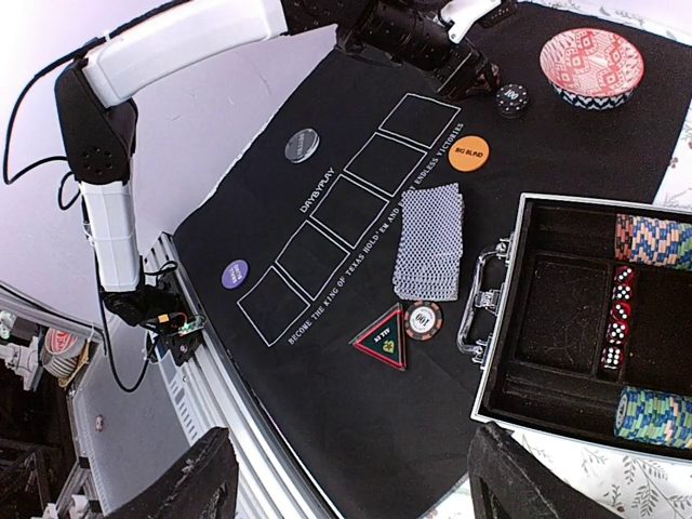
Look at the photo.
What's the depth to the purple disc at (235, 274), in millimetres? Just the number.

518

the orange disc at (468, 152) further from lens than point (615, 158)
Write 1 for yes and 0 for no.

1

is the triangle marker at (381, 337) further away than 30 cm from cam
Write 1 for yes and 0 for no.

1

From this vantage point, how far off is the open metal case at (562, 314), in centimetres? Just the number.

27.8

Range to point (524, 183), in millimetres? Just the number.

346

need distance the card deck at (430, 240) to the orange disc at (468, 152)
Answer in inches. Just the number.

4.9

